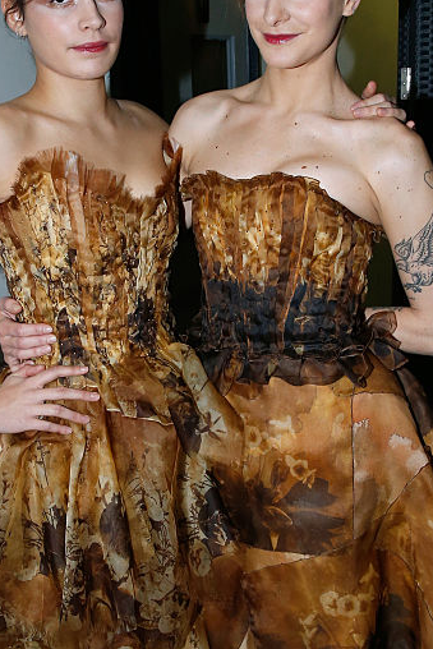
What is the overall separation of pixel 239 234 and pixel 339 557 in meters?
0.54

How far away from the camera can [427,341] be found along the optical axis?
158cm

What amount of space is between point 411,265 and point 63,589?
0.75 metres

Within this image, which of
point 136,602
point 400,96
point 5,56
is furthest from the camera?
point 5,56

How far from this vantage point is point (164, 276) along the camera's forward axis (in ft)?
5.28

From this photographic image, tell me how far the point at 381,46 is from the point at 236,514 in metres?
3.76

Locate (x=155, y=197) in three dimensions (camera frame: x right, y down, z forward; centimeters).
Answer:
(-10, -21, 155)

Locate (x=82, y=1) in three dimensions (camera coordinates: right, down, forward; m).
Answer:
(-0.21, -0.51, 1.47)

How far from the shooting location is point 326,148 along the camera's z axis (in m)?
1.47

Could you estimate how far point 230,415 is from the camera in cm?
148

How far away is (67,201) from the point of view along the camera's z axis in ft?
4.78

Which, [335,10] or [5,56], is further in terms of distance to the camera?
[5,56]

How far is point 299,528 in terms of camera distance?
1.45 metres

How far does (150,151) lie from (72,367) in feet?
1.36

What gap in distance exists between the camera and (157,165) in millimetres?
1600

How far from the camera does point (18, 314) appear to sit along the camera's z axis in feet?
5.23

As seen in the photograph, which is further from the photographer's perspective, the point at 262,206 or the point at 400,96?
the point at 400,96

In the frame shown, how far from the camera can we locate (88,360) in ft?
4.91

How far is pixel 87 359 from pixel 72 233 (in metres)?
0.21

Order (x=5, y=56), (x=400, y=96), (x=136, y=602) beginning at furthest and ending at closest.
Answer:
(x=5, y=56)
(x=400, y=96)
(x=136, y=602)

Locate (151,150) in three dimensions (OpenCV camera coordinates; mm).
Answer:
(-114, -304, 1615)

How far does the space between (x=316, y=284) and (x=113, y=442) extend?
412 mm

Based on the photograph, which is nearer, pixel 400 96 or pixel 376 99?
pixel 376 99
